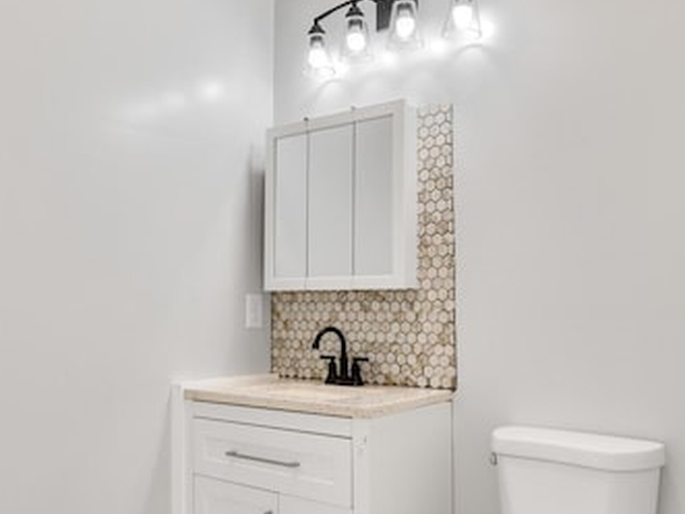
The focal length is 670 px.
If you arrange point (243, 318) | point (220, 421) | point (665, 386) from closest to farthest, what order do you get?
point (665, 386)
point (220, 421)
point (243, 318)

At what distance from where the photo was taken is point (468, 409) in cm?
204

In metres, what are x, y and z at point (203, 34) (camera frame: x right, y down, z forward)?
(-0.49, -0.78, 2.41)

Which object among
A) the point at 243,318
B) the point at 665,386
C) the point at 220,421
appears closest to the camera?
the point at 665,386

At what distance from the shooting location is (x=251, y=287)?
2523mm

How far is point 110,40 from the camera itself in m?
2.10

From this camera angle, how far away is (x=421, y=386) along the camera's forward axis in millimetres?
2149

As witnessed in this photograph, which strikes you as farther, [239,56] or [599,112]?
[239,56]

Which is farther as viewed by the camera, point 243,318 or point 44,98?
point 243,318

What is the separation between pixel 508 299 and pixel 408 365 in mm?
411

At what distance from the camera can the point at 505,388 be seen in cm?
197

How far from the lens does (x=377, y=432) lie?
1.75m

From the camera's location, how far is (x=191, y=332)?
2.27 metres

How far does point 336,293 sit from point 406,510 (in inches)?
32.9

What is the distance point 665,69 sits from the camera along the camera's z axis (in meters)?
1.77

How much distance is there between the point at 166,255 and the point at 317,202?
0.55 metres

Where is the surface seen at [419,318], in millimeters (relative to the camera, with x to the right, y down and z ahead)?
(252, 204, 2180)

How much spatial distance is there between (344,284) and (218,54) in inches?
37.6

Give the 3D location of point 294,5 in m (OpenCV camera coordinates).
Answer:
(-0.18, -0.97, 2.65)

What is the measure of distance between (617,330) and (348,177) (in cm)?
100

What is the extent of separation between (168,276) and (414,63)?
3.56 ft

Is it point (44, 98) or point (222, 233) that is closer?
point (44, 98)

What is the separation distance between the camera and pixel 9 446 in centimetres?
176
